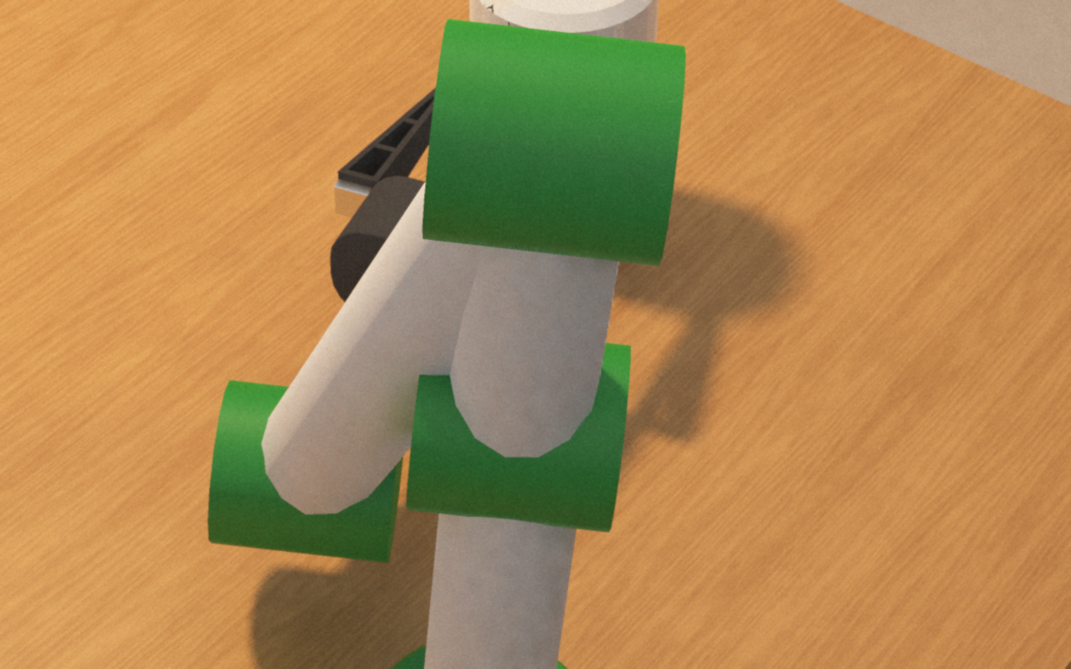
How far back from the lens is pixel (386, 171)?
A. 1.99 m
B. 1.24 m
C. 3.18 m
B

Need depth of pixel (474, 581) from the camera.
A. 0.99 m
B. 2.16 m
A

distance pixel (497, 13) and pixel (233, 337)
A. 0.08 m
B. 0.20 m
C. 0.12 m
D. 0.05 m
B

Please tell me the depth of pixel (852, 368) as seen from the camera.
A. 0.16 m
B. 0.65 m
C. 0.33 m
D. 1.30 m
D

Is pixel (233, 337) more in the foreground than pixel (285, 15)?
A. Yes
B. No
A

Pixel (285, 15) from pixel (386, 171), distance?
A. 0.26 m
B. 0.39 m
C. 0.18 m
A

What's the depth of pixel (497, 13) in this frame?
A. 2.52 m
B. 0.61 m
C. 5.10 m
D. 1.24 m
D

